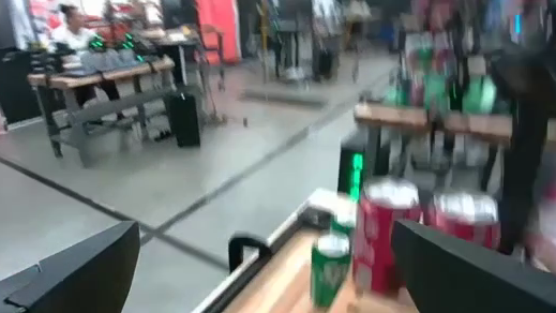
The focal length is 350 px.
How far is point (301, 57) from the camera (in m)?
5.698
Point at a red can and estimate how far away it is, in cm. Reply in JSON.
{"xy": [388, 204], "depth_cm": 35.5}
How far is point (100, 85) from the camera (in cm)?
329.3
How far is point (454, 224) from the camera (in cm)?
32.6
